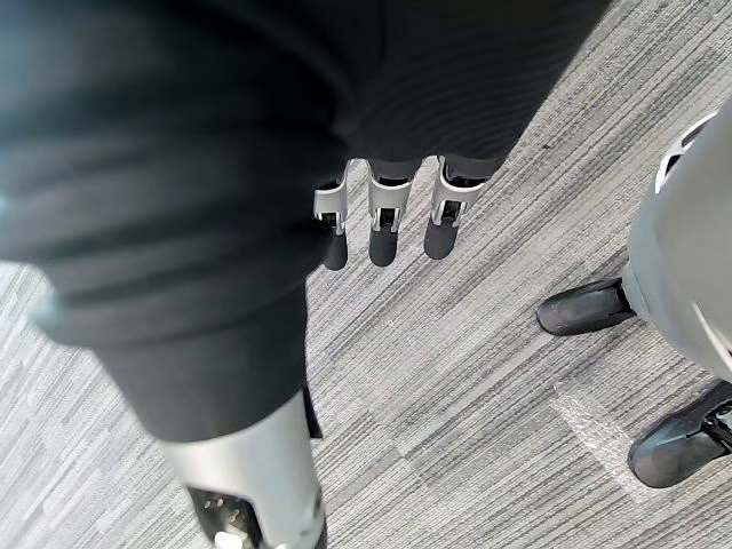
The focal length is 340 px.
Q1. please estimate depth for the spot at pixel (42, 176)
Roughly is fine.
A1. Close to 4 cm.

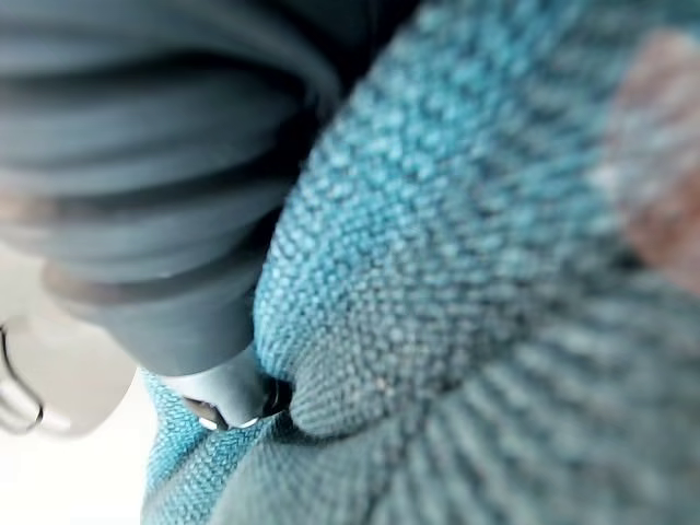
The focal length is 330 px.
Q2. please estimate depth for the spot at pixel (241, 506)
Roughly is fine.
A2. Close to 7 cm.

